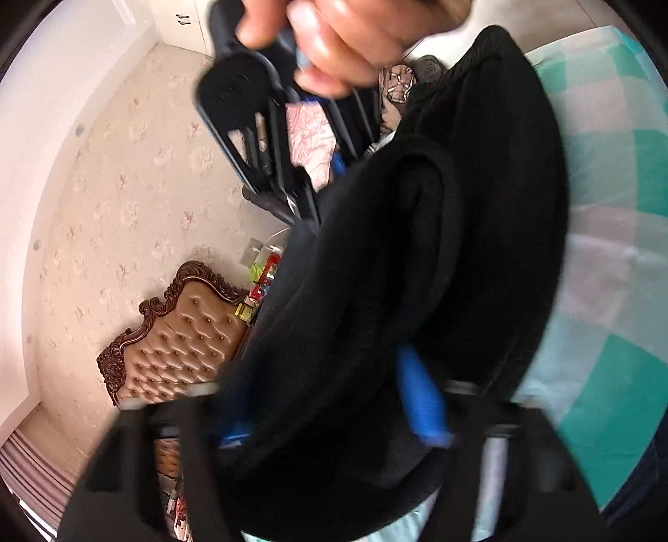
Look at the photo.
distance the surface at 415,74 and the surface at 236,191 That's roughly 1.19m.
distance the surface at 314,113 and the surface at 237,200 That's roughly 0.93m.
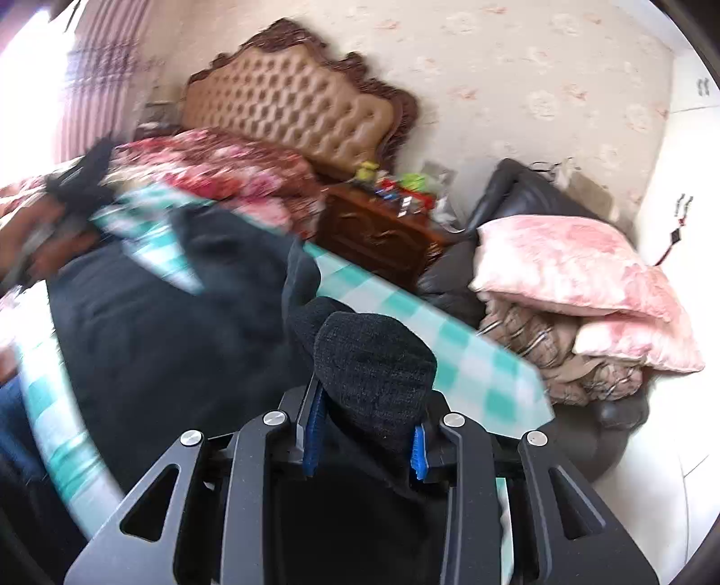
distance the surface at 267,442 and the surface at 142,355 That's roughly 0.30m.
distance the surface at 260,174 and the surface at 323,379 That's roughly 1.20m.
